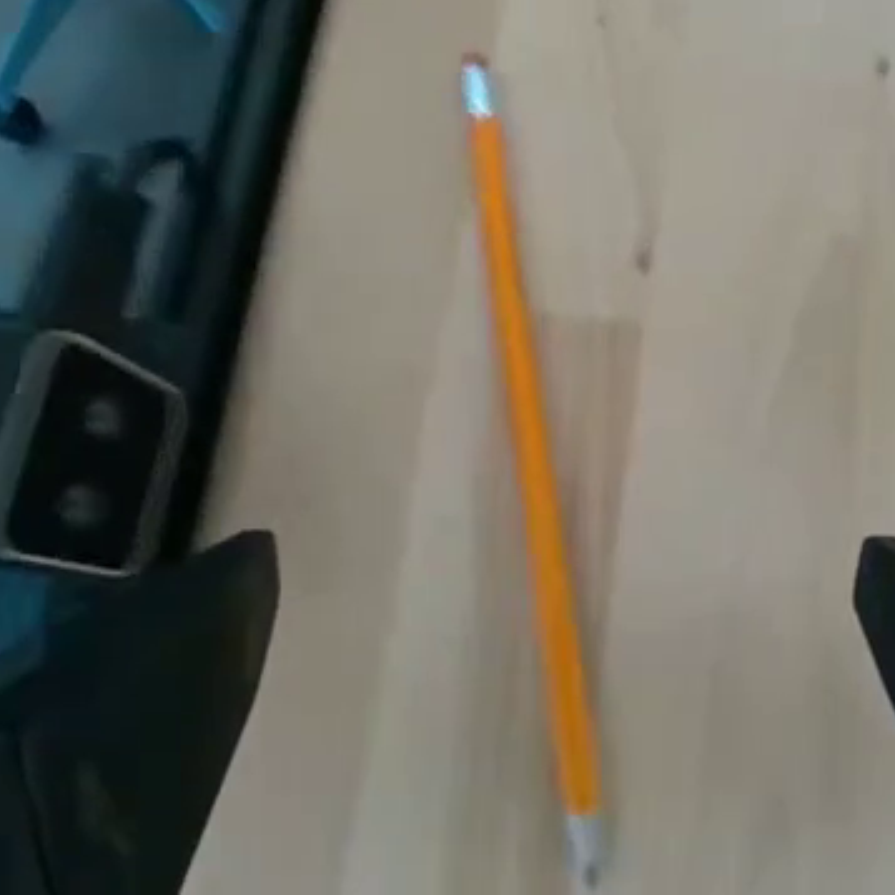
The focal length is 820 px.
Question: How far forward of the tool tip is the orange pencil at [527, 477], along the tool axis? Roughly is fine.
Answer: 7 cm

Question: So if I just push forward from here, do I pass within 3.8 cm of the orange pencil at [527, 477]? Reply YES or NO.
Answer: YES

